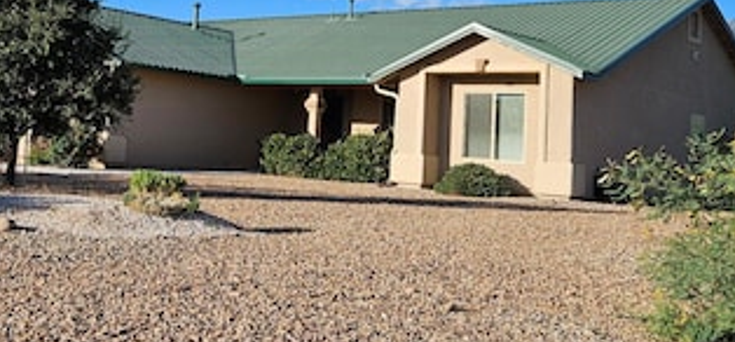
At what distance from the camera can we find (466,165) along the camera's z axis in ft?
66.5

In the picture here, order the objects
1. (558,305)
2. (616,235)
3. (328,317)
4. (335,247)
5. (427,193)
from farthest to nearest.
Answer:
(427,193) > (616,235) > (335,247) > (558,305) > (328,317)

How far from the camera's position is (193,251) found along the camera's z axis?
8917 mm

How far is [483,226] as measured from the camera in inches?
524

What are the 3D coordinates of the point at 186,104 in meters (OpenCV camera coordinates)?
(-4.71, -1.73, 24.64)

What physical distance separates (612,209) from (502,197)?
2.23m

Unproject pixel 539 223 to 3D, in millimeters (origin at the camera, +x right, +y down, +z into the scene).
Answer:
(2416, 742, 14230)

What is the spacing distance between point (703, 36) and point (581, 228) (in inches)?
491

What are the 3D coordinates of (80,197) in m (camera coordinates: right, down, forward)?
(-3.73, 0.36, 12.21)

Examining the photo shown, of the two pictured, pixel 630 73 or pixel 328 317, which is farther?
pixel 630 73

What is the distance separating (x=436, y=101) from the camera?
848 inches

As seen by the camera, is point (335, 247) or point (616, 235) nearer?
point (335, 247)

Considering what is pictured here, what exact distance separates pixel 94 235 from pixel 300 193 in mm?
7855

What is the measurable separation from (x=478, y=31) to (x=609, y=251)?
387 inches

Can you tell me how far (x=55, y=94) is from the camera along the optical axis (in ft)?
46.1

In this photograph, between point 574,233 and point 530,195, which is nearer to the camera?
point 574,233

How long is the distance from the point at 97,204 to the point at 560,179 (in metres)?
11.0

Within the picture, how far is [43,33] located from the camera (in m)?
13.8

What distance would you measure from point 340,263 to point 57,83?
23.3 ft

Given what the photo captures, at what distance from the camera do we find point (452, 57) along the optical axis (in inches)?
823

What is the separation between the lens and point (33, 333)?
544 cm

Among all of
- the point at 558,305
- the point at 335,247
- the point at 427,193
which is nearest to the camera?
the point at 558,305

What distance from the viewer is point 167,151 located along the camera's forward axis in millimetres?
24199
